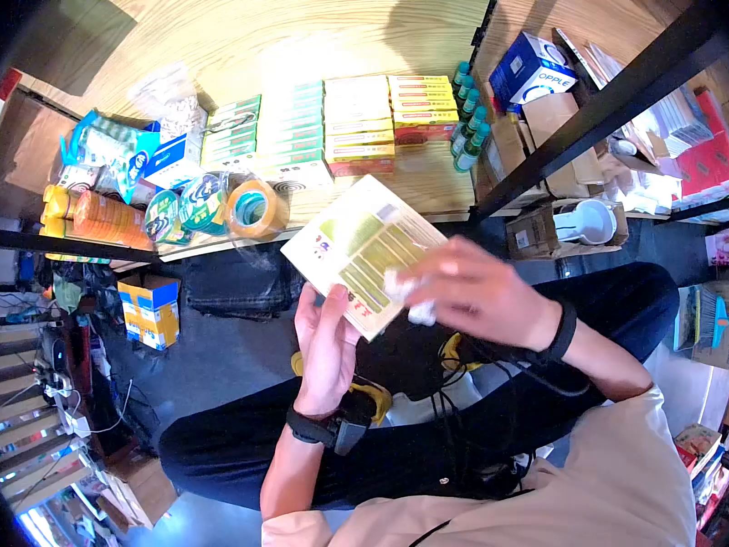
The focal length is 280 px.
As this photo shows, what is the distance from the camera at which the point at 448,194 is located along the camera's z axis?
61.3cm

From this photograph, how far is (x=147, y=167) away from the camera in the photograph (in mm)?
462

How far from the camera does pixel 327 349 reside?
0.907 ft

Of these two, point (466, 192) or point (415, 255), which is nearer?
point (415, 255)

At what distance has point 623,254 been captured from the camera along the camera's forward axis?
24.19 inches

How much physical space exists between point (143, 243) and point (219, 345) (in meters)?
0.402

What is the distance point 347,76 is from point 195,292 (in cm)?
72.4

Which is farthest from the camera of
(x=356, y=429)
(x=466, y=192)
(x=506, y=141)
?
(x=466, y=192)

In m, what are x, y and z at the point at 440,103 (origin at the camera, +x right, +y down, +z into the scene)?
(0.151, -0.353, 0.488)

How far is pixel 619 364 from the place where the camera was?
0.711ft

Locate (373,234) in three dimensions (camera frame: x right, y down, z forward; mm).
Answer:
(9, -42, 302)

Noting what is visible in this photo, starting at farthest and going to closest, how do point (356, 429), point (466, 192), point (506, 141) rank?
point (466, 192)
point (506, 141)
point (356, 429)

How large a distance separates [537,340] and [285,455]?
1.043 feet

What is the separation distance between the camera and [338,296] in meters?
0.275

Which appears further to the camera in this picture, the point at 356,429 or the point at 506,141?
the point at 506,141

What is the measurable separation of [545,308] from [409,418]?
18.96 inches

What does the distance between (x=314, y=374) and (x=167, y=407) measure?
96.5 cm

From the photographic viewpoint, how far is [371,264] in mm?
292

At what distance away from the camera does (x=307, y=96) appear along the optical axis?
0.504 m

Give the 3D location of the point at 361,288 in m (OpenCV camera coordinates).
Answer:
(-0.003, 0.015, 0.284)

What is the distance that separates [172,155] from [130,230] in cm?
33.5

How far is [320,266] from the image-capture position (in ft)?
0.965
